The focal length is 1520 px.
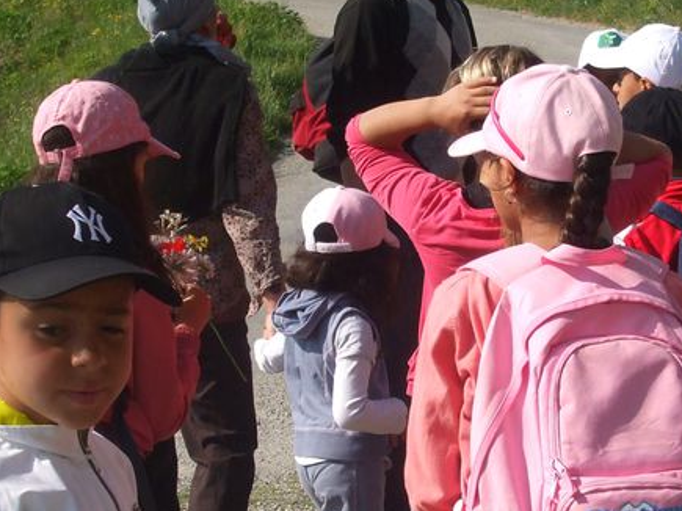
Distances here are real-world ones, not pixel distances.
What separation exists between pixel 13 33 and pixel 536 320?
25.9m

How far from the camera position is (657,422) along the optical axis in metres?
2.36

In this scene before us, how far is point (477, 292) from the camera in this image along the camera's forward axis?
2582 millimetres

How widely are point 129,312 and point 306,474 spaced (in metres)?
1.95

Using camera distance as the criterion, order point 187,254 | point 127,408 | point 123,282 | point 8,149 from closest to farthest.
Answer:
point 123,282
point 127,408
point 187,254
point 8,149

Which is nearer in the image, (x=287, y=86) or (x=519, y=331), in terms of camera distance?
(x=519, y=331)

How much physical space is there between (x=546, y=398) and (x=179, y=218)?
2.13m

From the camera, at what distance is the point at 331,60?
4316 mm

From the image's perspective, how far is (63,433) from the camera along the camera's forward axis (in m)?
2.18

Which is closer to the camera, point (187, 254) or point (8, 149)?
point (187, 254)

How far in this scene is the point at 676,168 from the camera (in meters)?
3.81

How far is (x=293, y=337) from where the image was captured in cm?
409

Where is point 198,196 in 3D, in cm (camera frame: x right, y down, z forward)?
(-42, -17, 455)

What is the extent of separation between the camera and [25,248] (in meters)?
2.20

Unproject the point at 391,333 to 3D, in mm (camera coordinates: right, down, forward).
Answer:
(145, 225, 4388)

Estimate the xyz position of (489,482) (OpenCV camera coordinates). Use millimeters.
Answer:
(239, 364, 2415)

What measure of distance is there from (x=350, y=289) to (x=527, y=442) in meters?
1.65

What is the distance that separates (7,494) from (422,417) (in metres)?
0.85

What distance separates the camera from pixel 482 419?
2430 millimetres

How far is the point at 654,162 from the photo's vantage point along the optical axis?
3238 millimetres

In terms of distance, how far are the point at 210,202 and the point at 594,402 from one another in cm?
237

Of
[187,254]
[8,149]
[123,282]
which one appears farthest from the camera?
[8,149]

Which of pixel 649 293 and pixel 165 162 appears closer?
pixel 649 293
